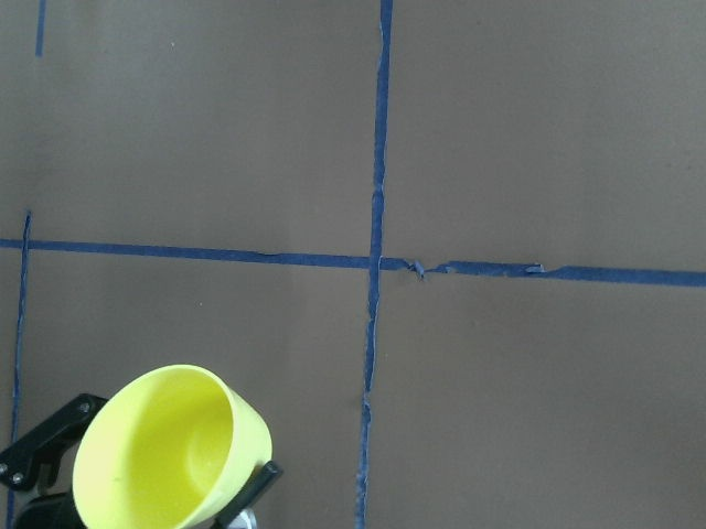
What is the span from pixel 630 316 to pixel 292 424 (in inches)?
10.71

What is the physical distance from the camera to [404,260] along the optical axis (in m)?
0.399

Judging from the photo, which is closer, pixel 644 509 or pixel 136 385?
pixel 136 385

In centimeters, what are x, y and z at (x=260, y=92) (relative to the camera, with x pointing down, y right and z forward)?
(-15.1, -8.3, 45.1)

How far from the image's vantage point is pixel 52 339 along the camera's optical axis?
1.744ft

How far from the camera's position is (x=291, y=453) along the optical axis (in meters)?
0.430

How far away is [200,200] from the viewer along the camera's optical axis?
18.54 inches

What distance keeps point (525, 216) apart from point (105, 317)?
15.98 inches

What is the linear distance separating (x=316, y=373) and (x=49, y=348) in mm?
308

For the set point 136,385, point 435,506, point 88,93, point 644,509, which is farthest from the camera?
point 88,93

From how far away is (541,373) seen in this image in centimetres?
36.2

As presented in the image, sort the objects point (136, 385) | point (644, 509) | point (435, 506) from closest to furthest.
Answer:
point (136, 385)
point (644, 509)
point (435, 506)

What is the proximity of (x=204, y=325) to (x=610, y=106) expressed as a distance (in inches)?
14.64

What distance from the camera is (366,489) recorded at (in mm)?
406

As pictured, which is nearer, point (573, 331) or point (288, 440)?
point (573, 331)

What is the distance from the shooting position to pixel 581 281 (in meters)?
0.354

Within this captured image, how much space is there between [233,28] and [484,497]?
44.7 centimetres

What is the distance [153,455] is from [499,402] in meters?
0.234

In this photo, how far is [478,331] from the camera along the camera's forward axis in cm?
37.8

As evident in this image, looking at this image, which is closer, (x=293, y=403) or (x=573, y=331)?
(x=573, y=331)

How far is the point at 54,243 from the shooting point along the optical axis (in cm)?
53.5

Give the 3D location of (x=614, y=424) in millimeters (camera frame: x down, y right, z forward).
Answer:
(110, 176, 344)

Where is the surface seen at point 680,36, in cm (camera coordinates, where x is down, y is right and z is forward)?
(-15.0, 21.6, 33.7)
